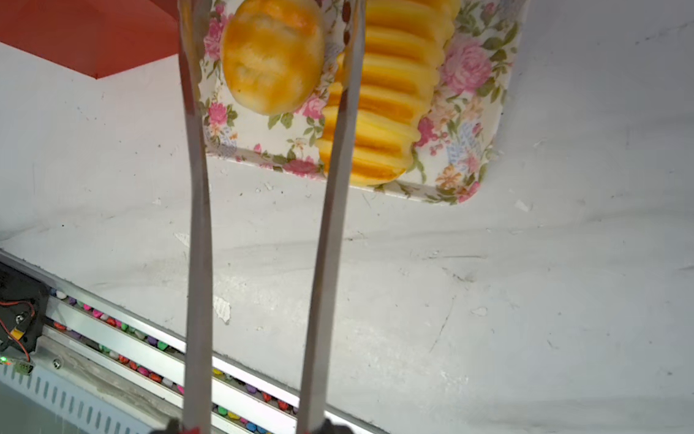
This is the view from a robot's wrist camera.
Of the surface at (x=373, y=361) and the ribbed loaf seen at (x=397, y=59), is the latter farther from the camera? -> nope
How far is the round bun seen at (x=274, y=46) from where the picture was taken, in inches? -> I'd estimate 10.5 in.
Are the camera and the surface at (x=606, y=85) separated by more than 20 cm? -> yep
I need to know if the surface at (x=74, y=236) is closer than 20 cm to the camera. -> nope
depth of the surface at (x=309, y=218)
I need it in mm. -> The camera is 326 mm from the surface at (x=309, y=218).
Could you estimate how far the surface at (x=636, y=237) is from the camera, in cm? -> About 31.4 cm from the camera.
